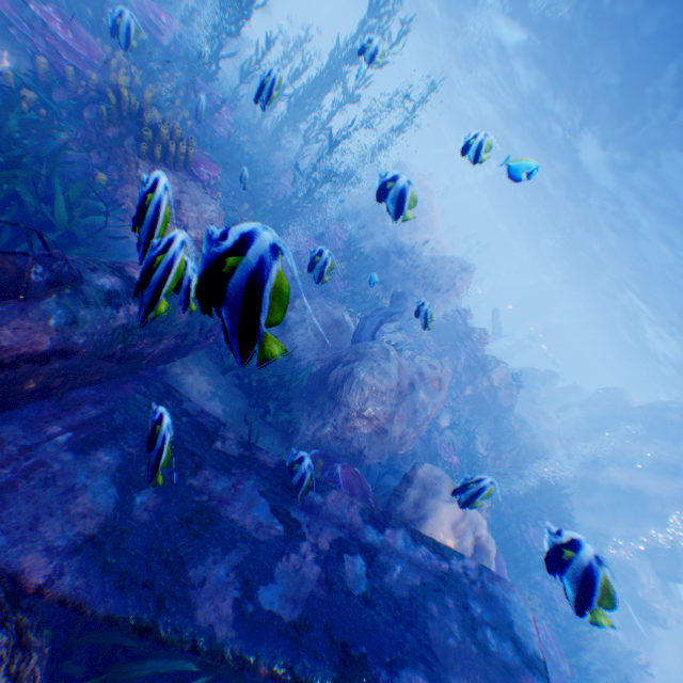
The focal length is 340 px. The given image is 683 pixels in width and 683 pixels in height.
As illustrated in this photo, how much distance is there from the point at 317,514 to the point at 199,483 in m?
1.47

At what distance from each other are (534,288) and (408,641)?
212 ft

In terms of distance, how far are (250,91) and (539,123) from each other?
700 inches

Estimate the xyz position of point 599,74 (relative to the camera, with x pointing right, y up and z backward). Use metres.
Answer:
(10.53, 10.92, -13.95)

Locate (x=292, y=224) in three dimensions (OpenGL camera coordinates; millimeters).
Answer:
(-1827, 4398, -12852)

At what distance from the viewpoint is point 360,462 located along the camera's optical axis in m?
7.36

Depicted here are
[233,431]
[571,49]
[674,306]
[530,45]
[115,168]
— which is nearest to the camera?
[233,431]

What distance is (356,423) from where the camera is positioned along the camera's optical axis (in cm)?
714

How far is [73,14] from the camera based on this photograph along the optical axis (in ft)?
24.6

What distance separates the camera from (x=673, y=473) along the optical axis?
1920cm

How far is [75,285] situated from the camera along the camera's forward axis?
3.25 m

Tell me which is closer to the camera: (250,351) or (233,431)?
(250,351)

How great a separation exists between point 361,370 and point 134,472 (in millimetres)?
4670

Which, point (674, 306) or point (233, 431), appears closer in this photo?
point (233, 431)

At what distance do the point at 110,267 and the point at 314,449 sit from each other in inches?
182

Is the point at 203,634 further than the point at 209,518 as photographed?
No

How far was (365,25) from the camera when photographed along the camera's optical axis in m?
12.0

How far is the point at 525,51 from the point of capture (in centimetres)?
1764

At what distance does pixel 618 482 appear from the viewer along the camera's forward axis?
64.4 feet

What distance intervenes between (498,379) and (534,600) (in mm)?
7757

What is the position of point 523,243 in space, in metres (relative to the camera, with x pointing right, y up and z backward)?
(27.21, 14.60, -51.06)

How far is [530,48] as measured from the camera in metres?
17.0

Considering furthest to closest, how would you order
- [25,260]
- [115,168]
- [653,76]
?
[653,76], [115,168], [25,260]
